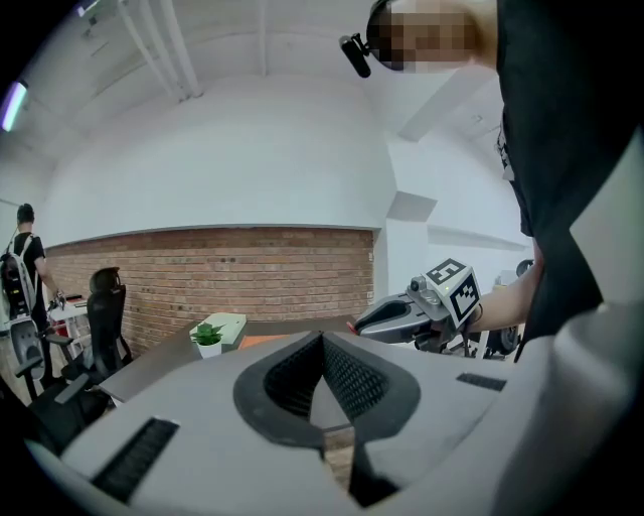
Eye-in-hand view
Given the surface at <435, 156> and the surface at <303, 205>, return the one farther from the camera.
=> surface at <435, 156>
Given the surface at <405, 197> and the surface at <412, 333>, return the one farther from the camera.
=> surface at <405, 197>
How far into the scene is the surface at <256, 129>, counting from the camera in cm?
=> 92.5
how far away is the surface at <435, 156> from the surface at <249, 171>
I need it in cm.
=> 188.1
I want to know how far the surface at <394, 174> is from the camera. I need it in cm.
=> 88.5
